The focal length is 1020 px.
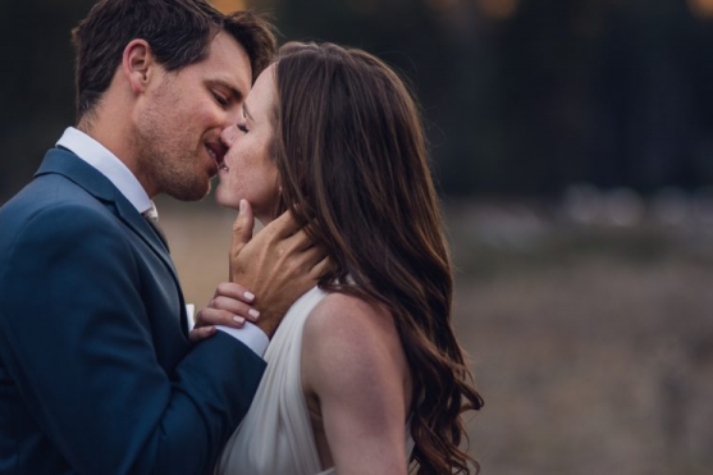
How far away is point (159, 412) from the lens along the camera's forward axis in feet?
7.60

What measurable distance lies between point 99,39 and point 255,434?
132cm

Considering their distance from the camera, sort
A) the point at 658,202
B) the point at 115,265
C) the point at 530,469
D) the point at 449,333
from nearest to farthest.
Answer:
the point at 115,265, the point at 449,333, the point at 530,469, the point at 658,202

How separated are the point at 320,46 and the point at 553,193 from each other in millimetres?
44361

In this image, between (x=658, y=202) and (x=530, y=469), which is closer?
(x=530, y=469)

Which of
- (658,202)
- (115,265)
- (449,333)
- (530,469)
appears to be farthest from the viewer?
(658,202)

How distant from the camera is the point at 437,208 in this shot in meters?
2.91

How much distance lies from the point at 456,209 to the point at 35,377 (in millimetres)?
36445

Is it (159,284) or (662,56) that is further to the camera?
(662,56)

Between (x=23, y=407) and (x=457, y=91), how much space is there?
4654 cm

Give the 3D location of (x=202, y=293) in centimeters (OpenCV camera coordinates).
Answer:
(-261, 96, 1732)

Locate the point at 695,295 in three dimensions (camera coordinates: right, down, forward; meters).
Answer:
(4.84, 0.82, 14.91)

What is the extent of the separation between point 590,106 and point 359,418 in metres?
48.6

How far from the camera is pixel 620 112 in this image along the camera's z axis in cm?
5016

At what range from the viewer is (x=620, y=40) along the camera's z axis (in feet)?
158

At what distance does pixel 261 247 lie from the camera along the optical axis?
2730 millimetres

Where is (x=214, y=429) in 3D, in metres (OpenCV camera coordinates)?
(-0.34, 0.46, 2.42)

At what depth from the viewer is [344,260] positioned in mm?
2708

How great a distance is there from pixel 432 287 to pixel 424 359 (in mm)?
238

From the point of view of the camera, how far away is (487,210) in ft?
122

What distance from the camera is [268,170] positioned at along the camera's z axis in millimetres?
2926

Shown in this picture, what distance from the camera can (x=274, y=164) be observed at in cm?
292

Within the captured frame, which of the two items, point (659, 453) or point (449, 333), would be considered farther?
point (659, 453)
